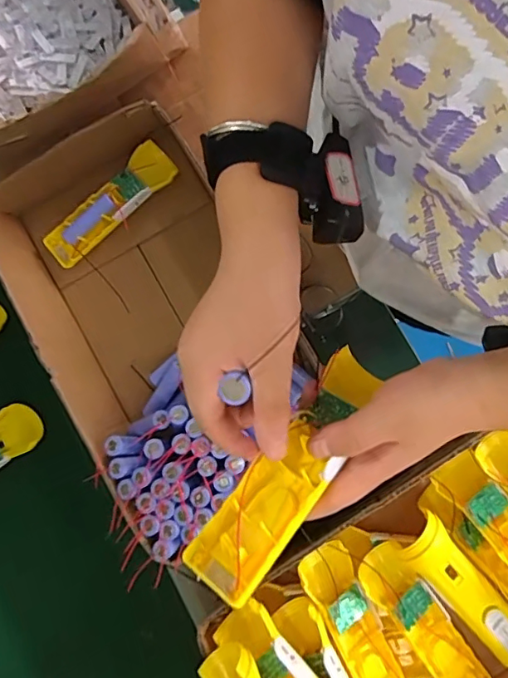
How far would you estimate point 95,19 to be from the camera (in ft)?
1.78

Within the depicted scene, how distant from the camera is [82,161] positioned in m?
0.55

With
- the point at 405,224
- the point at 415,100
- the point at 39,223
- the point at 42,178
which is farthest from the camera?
the point at 39,223

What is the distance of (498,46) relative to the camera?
17.1cm

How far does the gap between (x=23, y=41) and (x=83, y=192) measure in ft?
0.55

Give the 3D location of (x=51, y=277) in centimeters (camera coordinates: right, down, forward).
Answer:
(-22.2, -7.4, 59.8)

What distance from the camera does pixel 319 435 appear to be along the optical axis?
0.29 metres

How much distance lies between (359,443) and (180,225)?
376 millimetres

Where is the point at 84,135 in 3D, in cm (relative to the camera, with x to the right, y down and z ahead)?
(-17.1, -21.0, 52.3)

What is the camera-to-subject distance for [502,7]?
161 millimetres

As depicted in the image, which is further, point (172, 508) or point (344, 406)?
point (172, 508)

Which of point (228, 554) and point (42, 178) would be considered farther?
point (42, 178)

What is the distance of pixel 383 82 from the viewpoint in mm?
216

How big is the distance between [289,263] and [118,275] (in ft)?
1.19

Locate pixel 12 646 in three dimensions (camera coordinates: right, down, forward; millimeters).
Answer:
(-339, 431, 842)

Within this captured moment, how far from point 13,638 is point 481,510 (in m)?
0.72

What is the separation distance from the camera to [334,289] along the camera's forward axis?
1.793 feet

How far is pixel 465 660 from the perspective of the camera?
49.5cm

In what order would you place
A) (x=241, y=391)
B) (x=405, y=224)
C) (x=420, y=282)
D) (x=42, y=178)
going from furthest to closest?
(x=42, y=178)
(x=420, y=282)
(x=405, y=224)
(x=241, y=391)

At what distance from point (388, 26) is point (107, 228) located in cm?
43.5

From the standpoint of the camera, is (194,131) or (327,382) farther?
(194,131)

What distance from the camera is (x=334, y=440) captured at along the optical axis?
0.29 metres
